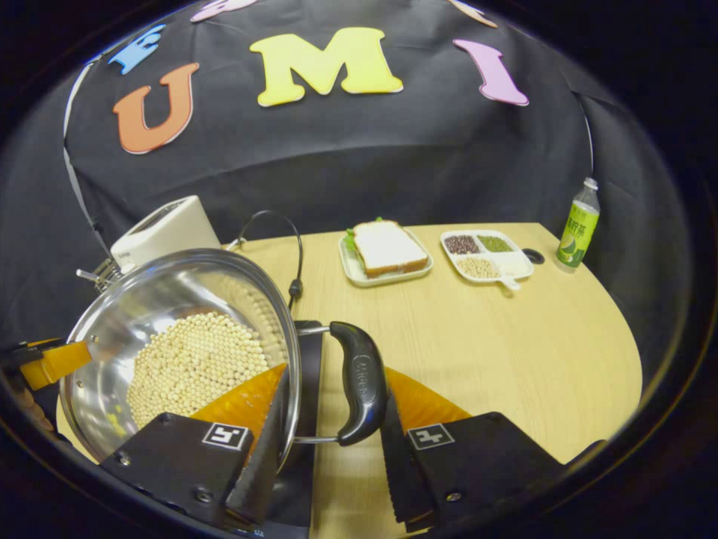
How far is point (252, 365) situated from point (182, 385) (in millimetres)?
76

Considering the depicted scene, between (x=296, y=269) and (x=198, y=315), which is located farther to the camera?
(x=296, y=269)

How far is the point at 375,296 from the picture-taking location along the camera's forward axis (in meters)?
0.352

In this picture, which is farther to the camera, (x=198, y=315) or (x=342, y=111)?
(x=342, y=111)

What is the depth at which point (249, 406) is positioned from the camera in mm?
82

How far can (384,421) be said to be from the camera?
84mm

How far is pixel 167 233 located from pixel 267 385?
36.9 cm

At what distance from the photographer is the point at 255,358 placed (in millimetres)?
169

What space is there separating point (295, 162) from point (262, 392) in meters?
0.564

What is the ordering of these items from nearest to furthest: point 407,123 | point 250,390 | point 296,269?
1. point 250,390
2. point 296,269
3. point 407,123

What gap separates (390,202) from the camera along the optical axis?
604mm

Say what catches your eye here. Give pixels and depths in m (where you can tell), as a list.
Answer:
- sandwich plate [386,254]: 0.382 m
- wooden counter [505,337]: 0.265 m
- green bottle [577,224]
- divided dish [487,254]: 0.391 m

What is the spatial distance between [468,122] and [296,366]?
691 millimetres

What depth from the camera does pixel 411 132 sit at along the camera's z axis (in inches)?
19.30

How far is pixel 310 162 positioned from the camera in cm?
51.9

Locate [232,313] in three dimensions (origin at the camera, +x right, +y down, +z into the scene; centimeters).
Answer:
(-11.7, 4.6, 19.8)

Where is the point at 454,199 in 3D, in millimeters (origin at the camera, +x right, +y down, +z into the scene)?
(271, -220, 609)

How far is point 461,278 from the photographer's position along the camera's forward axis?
0.370 metres
